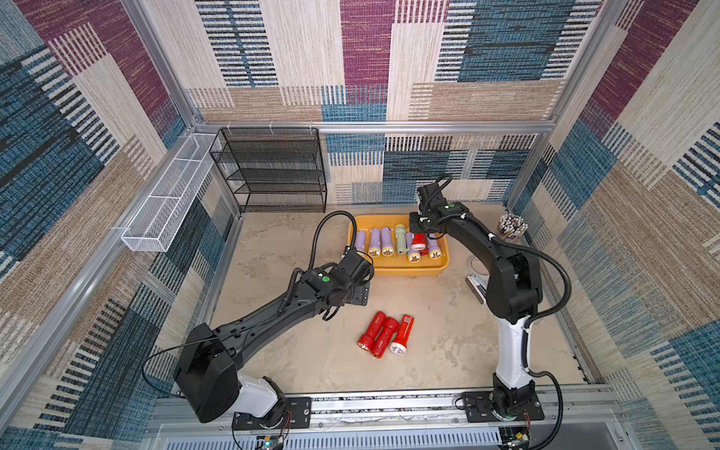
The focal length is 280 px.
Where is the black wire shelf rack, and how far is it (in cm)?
(269, 169), 111.6 cm
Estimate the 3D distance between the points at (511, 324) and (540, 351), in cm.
12.0
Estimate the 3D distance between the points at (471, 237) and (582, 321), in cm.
55.1
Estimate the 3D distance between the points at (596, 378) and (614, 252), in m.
0.38
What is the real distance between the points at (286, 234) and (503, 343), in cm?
83.5
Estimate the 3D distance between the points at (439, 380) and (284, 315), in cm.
53.6
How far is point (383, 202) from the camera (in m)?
1.26
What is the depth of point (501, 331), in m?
0.62
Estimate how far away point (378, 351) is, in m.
0.82
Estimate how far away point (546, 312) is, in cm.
53.2
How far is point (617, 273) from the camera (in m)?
0.74
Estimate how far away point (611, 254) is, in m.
0.76
